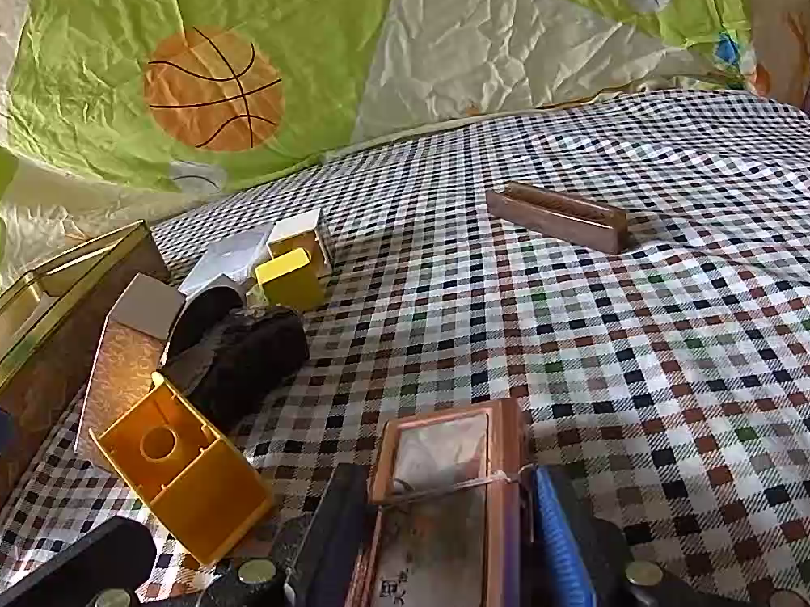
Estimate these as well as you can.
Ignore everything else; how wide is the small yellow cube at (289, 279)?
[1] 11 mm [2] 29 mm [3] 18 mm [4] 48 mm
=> [2] 29 mm
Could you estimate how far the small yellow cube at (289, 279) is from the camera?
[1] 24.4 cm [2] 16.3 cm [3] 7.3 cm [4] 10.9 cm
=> [1] 24.4 cm
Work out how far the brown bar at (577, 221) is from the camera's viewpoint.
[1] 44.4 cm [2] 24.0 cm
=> [2] 24.0 cm
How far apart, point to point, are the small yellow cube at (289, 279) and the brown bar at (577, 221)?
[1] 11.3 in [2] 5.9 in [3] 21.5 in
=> [2] 5.9 in
